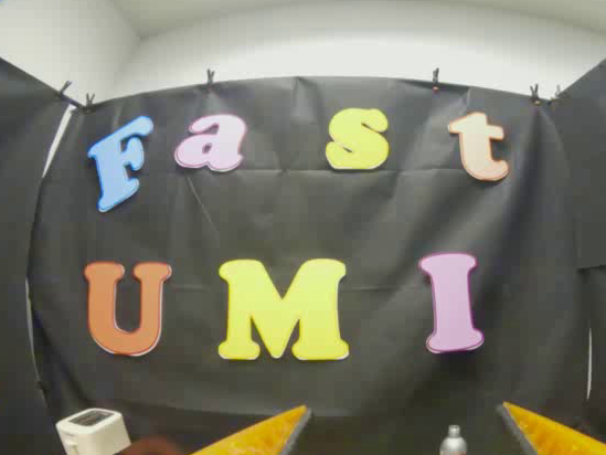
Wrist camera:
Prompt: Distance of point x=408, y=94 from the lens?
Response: Somewhere near 1.089 metres.

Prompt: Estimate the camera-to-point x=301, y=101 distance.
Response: Maybe 1.112 metres.

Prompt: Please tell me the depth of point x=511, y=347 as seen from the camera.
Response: I'd say 0.804 metres.

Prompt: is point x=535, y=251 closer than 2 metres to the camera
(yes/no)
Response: Yes.

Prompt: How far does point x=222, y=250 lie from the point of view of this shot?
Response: Estimated at 0.993 metres.

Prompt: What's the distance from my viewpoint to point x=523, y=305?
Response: Somewhere near 0.833 metres.

